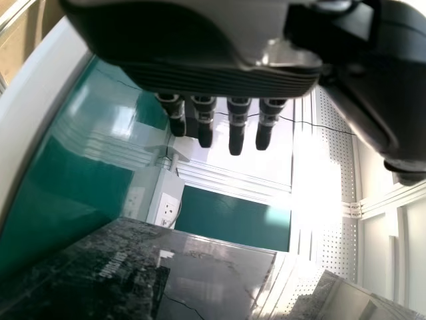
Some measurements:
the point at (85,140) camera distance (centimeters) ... 17.3
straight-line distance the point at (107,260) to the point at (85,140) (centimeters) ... 8.6
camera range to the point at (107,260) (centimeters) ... 15.7
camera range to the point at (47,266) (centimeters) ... 12.4
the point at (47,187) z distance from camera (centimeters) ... 13.5
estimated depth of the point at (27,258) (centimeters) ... 11.9
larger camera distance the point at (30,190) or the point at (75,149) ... point at (75,149)
